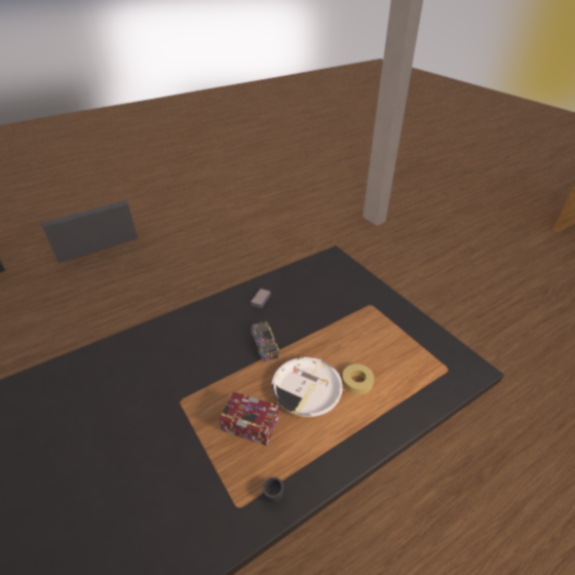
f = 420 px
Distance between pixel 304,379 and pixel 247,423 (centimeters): 16.8 cm
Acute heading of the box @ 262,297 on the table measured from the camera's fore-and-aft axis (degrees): 24 deg
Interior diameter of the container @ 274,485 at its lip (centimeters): 2.7 cm
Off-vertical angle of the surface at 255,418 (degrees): 90 deg
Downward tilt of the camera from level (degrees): 40 deg
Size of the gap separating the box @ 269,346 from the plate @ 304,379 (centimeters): 3.3 cm
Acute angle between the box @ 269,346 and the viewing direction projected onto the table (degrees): 18 deg
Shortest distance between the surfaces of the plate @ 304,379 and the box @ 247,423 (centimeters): 1.3 cm
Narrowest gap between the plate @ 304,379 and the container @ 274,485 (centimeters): 12.7 cm
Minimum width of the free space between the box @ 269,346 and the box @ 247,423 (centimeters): 11.6 cm
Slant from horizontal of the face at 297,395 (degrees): 0 deg
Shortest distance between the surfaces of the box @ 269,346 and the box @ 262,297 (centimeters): 7.1 cm
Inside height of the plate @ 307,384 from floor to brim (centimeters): 1.5 cm
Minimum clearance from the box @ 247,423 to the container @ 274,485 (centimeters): 6.8 cm
